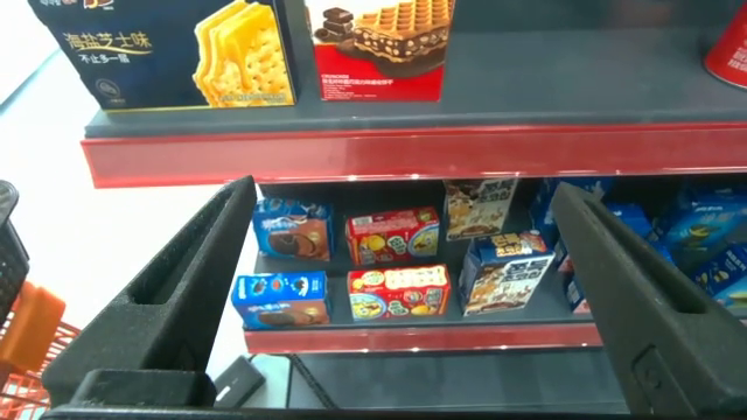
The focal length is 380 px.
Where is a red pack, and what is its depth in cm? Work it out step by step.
Pixel: (390, 237)
Opposite edges: (348, 242), (438, 231)
Span in pixels = sqrt((438 - 348)**2 + (242 - 231)**2) = 91 px
True span ~ 13.7 cm
Distance from the camera = focal length * true span / span in pixels = 380 * 13.7 / 91 = 57.2 cm
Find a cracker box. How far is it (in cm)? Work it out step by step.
Pixel: (395, 292)
Opposite edges: (351, 296), (450, 289)
Span in pixels = sqrt((450 - 351)**2 + (296 - 289)**2) = 99 px
True span ~ 13.2 cm
Distance from the camera = focal length * true span / span in pixels = 380 * 13.2 / 99 = 50.7 cm
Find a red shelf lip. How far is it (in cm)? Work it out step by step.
Pixel: (683, 147)
Opposite edges: (414, 129), (415, 178)
Span in pixels = sqrt((415 - 414)**2 + (178 - 129)**2) = 49 px
True span ~ 3.6 cm
Distance from the camera = focal length * true span / span in pixels = 380 * 3.6 / 49 = 27.9 cm
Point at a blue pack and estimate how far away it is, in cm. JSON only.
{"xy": [278, 299], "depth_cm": 49.9}
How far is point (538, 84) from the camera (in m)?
0.281
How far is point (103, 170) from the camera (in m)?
0.280
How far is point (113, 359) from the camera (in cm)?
6.6
